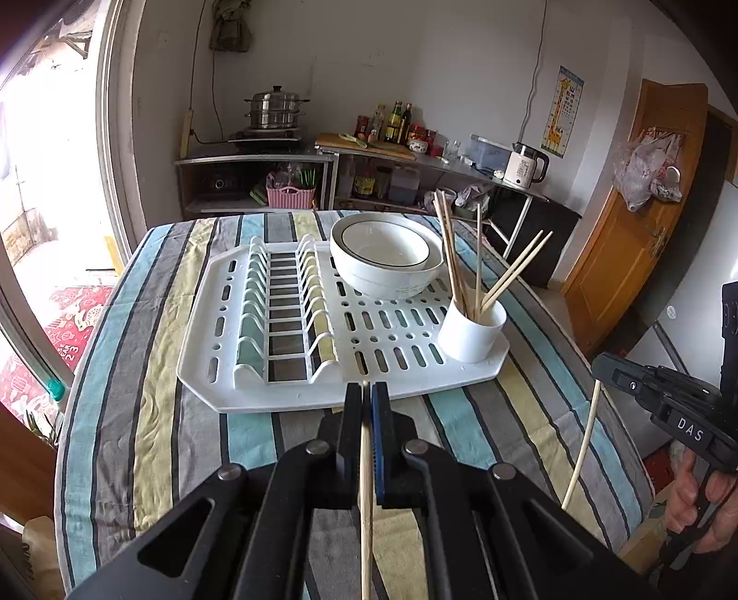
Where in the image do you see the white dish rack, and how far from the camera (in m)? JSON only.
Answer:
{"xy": [277, 397], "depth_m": 0.251}

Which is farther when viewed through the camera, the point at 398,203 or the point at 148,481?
the point at 398,203

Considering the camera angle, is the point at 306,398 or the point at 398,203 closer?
the point at 306,398

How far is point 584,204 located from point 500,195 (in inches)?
28.96

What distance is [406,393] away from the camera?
10.80 inches

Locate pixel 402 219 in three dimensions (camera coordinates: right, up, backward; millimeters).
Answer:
(59, 149, -415)

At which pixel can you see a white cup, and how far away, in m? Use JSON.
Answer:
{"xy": [471, 334], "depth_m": 0.291}

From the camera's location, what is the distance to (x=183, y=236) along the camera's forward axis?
0.446 m

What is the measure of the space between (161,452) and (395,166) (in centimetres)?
157.7

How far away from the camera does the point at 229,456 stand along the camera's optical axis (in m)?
0.210

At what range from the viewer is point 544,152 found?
4.581 ft

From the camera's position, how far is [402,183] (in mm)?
1448

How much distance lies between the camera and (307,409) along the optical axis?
0.851 ft

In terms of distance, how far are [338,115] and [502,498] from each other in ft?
5.525

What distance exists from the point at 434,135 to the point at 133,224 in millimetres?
1590

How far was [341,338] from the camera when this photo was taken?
32.5 cm

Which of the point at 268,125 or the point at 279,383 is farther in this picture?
the point at 268,125

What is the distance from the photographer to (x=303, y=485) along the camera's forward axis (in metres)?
0.063

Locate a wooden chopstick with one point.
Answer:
(366,489)

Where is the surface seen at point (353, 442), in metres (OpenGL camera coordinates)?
(-0.004, -0.038, -0.081)
